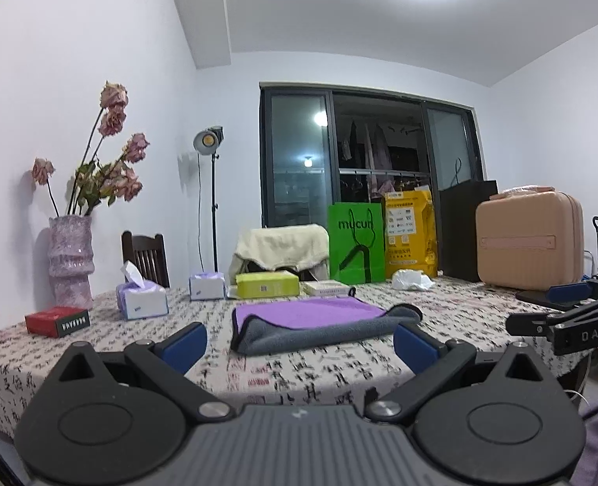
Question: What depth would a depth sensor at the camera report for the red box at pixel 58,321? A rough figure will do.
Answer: 0.37 meters

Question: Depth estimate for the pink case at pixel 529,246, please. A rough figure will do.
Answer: 0.53 meters

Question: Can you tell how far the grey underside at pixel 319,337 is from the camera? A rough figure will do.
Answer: 0.38 meters

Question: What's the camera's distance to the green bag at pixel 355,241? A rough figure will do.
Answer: 0.94 meters

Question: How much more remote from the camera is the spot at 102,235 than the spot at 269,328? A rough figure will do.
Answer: 0.49 meters

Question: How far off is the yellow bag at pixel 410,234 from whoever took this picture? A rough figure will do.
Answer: 0.95 meters

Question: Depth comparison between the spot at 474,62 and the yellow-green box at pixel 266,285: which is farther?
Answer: the spot at 474,62

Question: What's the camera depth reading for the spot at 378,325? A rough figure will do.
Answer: 0.41 meters

